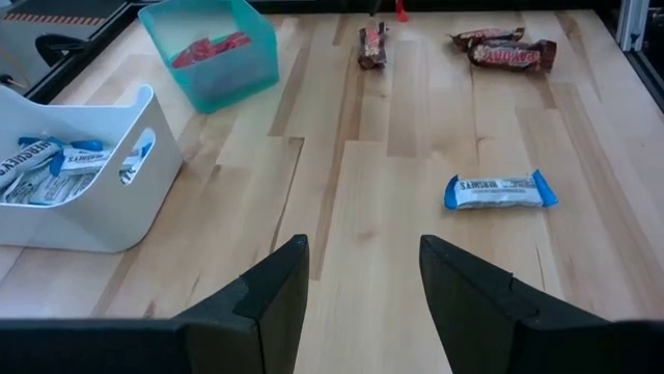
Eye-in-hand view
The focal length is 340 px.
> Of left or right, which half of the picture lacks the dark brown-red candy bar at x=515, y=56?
Left.
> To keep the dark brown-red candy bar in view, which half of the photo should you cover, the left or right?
Left.
